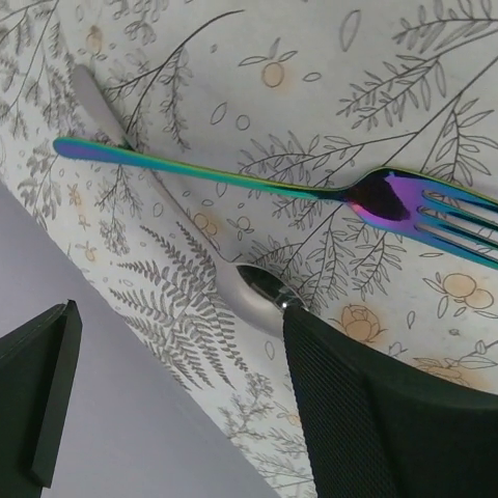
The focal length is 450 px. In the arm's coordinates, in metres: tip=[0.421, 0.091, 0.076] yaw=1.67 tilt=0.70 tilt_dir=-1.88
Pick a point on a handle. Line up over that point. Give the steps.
Handle: pixel (72, 147)
Spot straight below the gripper: (271, 231)
Gap right in the picture ≈ -0.106 m
Gap up in the picture ≈ 0.015 m
Picture right, in the arm's axes = (cos(yaw), sin(yaw)) = (cos(1.67), sin(1.67)) = (-0.099, 0.995)
Picture up, in the arm's axes = (-sin(yaw), cos(yaw)) = (-0.995, -0.099)
Move = gap right * picture right + gap up * picture up = -0.106 * (-0.099, 0.995) + 0.015 * (-0.995, -0.099) = (-0.004, -0.107) m
Target = tip + move = (0.421, 0.091) + (-0.004, -0.107) = (0.417, -0.016) m
Length of the move = sqrt((-0.004)^2 + (-0.107)^2) = 0.107 m
Lined up to begin with (within 0.02 m)? 0.107 >= 0.02, so no
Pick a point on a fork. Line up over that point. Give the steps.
Fork: pixel (392, 196)
Spot straight below the gripper: (271, 231)
Gap right in the picture ≈ 0.043 m
Gap up in the picture ≈ 0.032 m
Picture right, in the arm's axes = (cos(yaw), sin(yaw)) = (cos(1.67), sin(1.67)) = (-0.099, 0.995)
Picture up, in the arm's axes = (-sin(yaw), cos(yaw)) = (-0.995, -0.099)
Move = gap right * picture right + gap up * picture up = 0.043 * (-0.099, 0.995) + 0.032 * (-0.995, -0.099) = (-0.036, 0.040) m
Target = tip + move = (0.421, 0.091) + (-0.036, 0.040) = (0.385, 0.131) m
Length of the move = sqrt((-0.036)^2 + 0.040^2) = 0.054 m
Lined up to begin with (within 0.02 m)? 0.054 >= 0.02, so no
